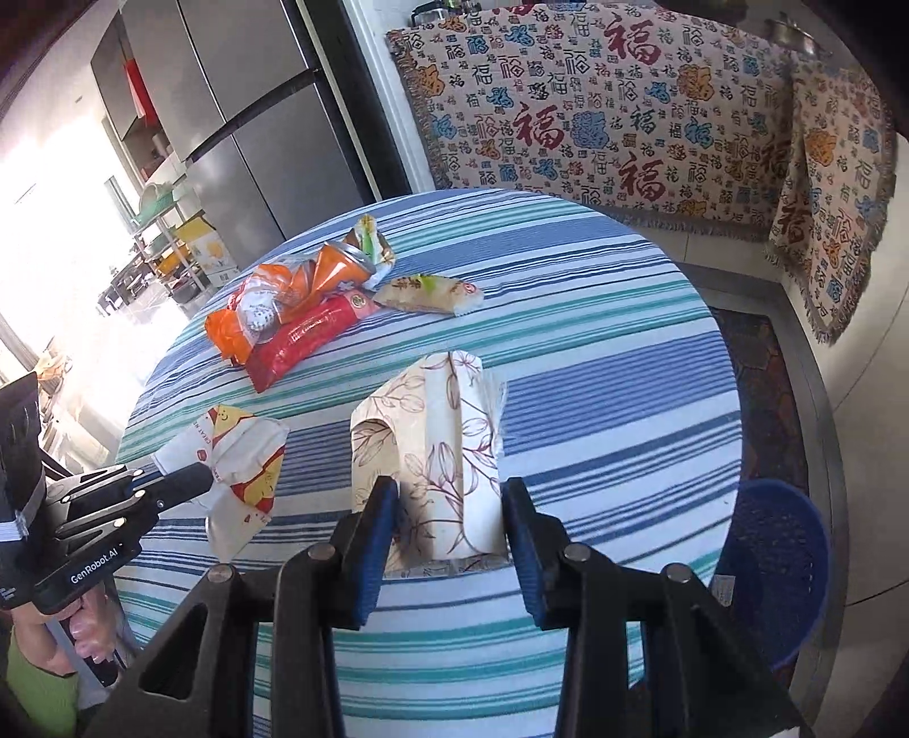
further back: the red snack wrapper or the refrigerator: The refrigerator.
the pale snack packet at (421, 293) real width: 1 inch.
distance from the pale snack packet at (421, 293) to the red snack wrapper at (329, 318): 3 inches.
